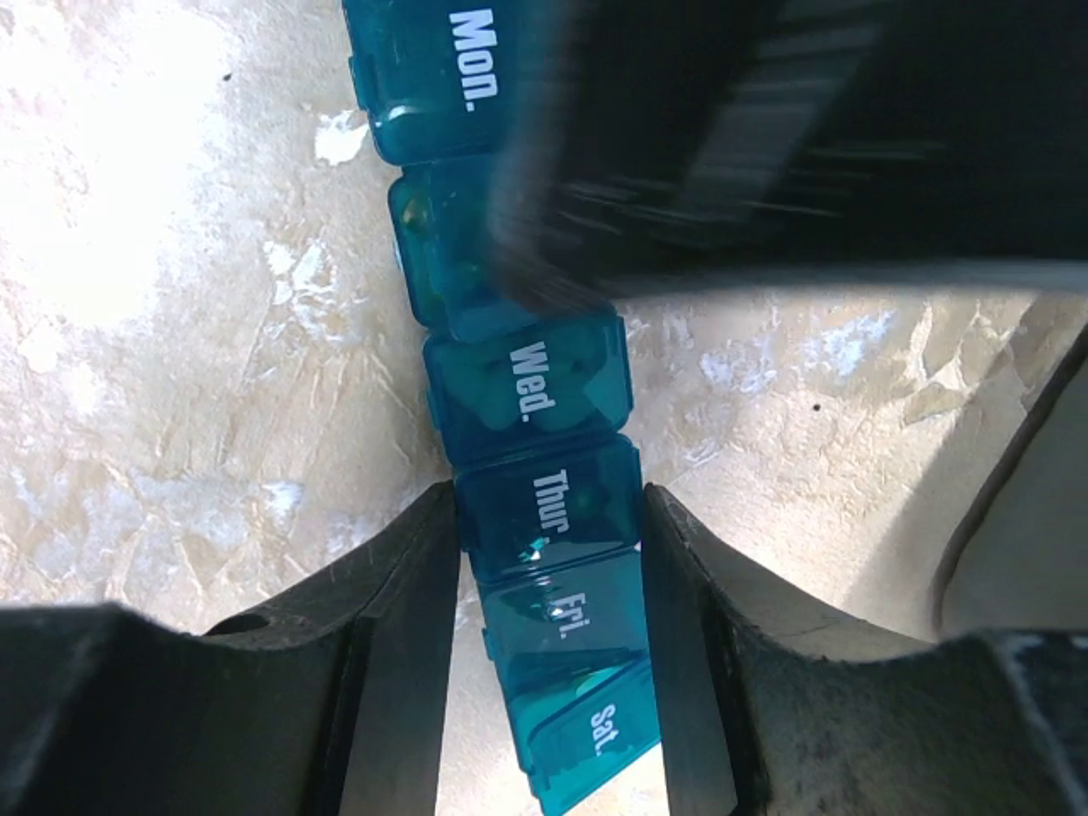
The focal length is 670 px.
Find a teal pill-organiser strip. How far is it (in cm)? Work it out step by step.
Position in the image: (531, 398)
Endpoints: (432, 412), (627, 366)
Span in the image = √((627 − 432)² + (412 − 366)²) = 200 px
Actual span ≈ 4.0 cm
Distance = focal length × actual span ÷ span in the image = 670 × 4.0 ÷ 200 = 13.4 cm
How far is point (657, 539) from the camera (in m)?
0.12
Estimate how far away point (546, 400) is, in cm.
13.2
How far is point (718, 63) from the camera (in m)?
0.06
